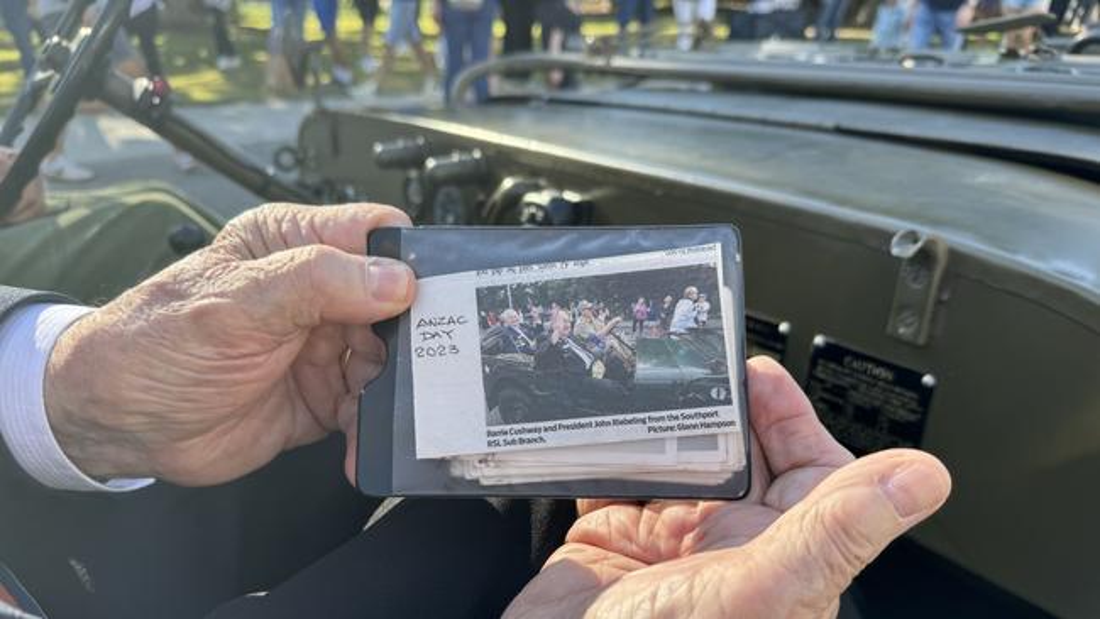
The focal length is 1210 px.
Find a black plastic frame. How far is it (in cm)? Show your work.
Location: (501, 252)
Opposite edges: (359, 408), (742, 273)
Apparent size = √((742 - 359)² + (408 - 273)²) = 406 px
Actual size ≈ 14.4 cm
Depth = focal length × actual size / apparent size = 1210 × 14.4 / 406 = 42.9 cm
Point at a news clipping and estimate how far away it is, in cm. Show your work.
Location: (579, 369)
Opposite edges: (413, 372), (738, 366)
Apparent size = √((738 - 413)² + (372 - 366)²) = 325 px
Actual size ≈ 11.3 cm
Depth = focal length × actual size / apparent size = 1210 × 11.3 / 325 = 42.1 cm
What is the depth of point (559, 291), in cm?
42.1
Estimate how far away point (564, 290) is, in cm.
42.1
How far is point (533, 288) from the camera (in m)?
0.423
